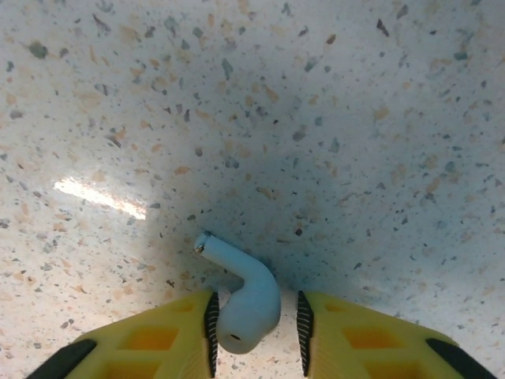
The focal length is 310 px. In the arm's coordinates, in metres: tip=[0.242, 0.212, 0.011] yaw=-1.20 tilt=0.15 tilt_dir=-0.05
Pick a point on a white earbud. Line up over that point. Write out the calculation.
White earbud: pixel (249, 315)
Where the gripper would land: (258, 307)
Error right in the picture ≈ -0.003 m
Error up in the picture ≈ 0.006 m, after correcting for the viewing angle (in raw pixels, the point is below the landing spot)
Picture right, in the arm's axes = (cos(yaw), sin(yaw)) = (cos(-1.20), sin(-1.20)) = (0.362, -0.932)
Picture up, in the arm's axes = (-sin(yaw), cos(yaw)) = (0.932, 0.362)
Move = error right * picture right + error up * picture up = -0.003 * (0.362, -0.932) + 0.006 * (0.932, 0.362) = (0.005, 0.005) m
Goal = tip + move = (0.242, 0.212) + (0.005, 0.005) = (0.247, 0.217) m
Length of the move = sqrt(0.005^2 + 0.005^2) = 0.007 m
Lined up before moving (within 0.02 m)? 0.007 < 0.02, so yes
